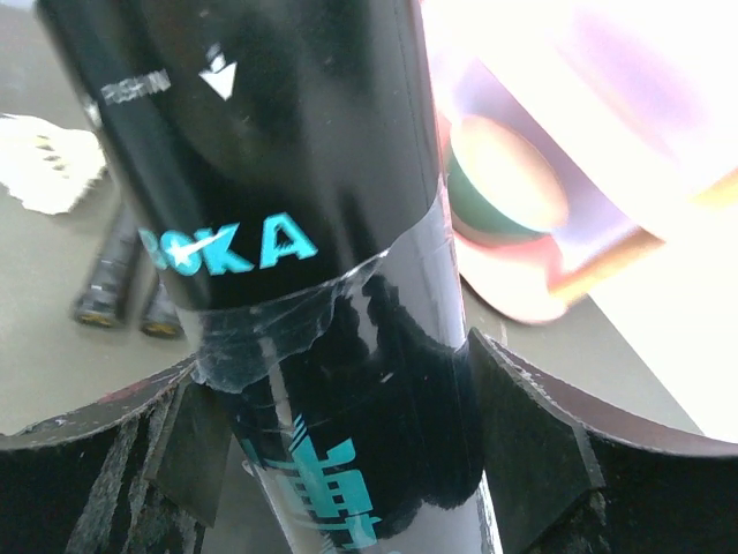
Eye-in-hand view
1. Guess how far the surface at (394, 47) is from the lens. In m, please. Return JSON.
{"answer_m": 0.069}
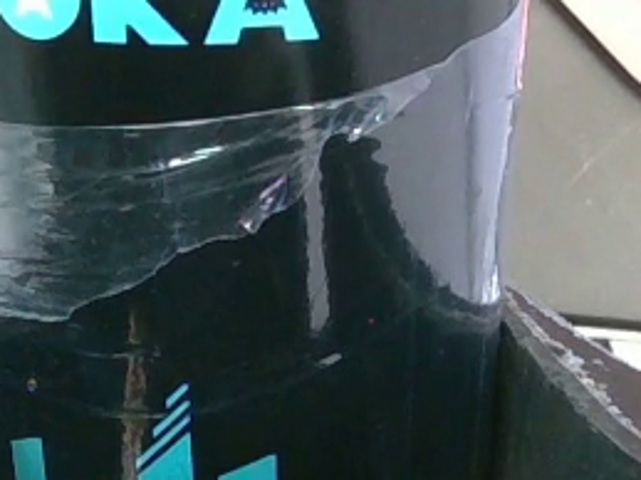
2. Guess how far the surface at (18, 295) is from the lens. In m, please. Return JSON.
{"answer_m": 0.093}
